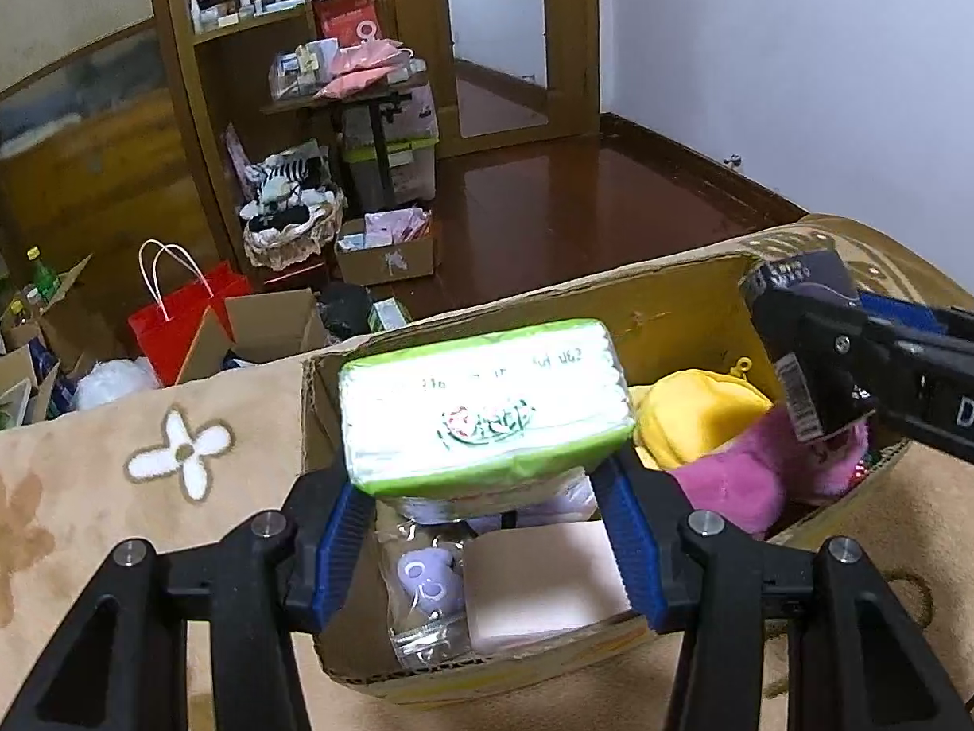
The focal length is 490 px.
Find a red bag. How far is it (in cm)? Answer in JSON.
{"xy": [184, 317], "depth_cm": 69.3}
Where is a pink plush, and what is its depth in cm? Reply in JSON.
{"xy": [756, 468], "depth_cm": 16.0}
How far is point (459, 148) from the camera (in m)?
1.939
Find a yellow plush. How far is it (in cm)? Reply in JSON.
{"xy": [700, 413], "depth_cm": 23.0}
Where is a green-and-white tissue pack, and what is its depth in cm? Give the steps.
Position in the image: (486, 413)
Edges: (343, 438), (628, 390)
Size in pixels = √((628 − 343)² + (438 − 390)²) = 289 px
Real size ≈ 5.2 cm
Distance = focal length × real size / size in pixels = 490 × 5.2 / 289 = 8.8 cm
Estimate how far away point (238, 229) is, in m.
1.147
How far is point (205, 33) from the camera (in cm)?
85.8
